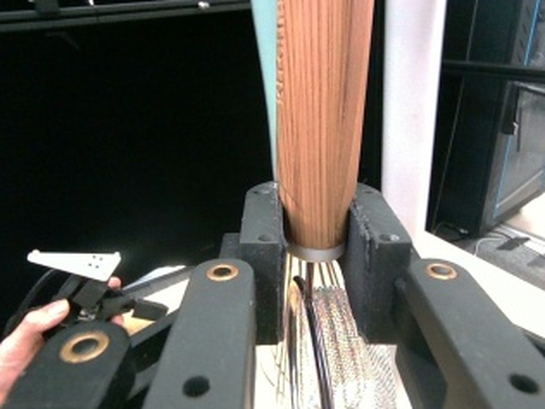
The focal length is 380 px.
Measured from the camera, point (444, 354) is 5.8 centimetres away.
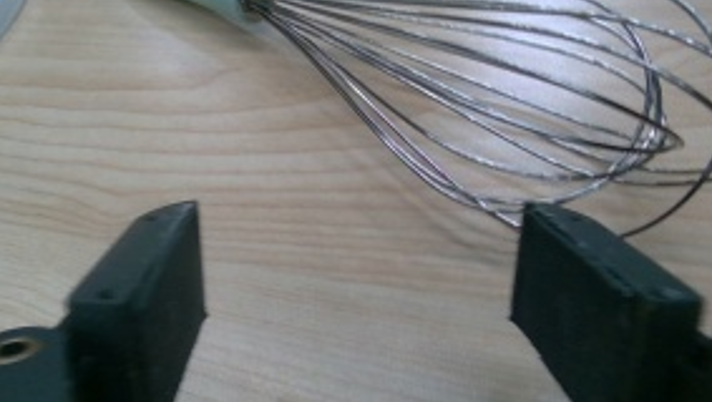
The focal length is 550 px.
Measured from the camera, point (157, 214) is 9.1 centimetres away.
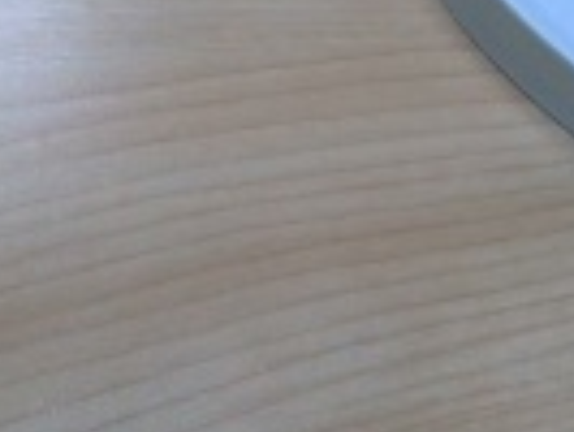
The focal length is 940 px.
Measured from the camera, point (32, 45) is 18.0 centimetres away.
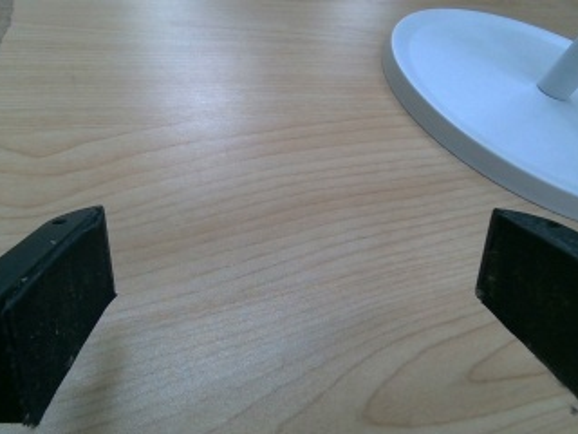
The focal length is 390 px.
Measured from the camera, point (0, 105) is 15.1 centimetres away.
